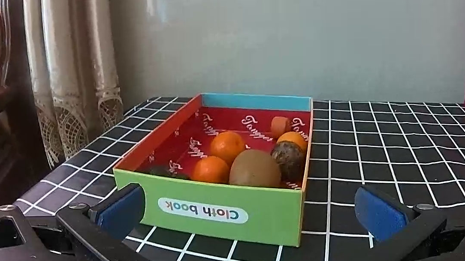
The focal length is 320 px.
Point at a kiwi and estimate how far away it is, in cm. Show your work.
Location: (255, 166)
Edge pixels: (232, 166), (280, 170)
Apparent size = √((280 - 232)² + (170 - 166)²) = 48 px
True size ≈ 4.6 cm
Distance from the camera = focal length × true size / apparent size = 320 × 4.6 / 48 = 30.7 cm
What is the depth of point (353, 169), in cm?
37.3
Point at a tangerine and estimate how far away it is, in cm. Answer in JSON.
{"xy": [228, 143], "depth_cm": 36.3}
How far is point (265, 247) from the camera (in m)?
0.25
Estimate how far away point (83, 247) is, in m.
0.07
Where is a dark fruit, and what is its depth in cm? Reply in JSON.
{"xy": [288, 153], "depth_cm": 33.8}
